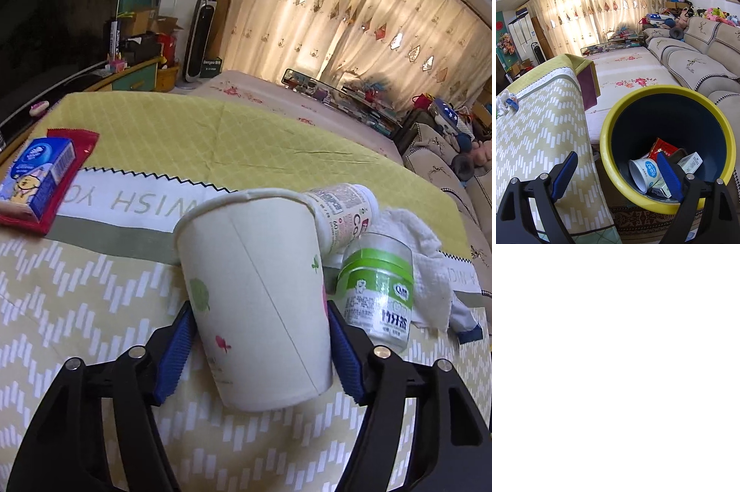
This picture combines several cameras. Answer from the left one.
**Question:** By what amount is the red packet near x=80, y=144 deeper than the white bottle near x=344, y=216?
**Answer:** 0.031 meters

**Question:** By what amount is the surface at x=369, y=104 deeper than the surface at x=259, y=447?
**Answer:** 1.704 meters

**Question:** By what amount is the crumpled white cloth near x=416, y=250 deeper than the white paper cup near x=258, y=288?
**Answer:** 0.082 meters

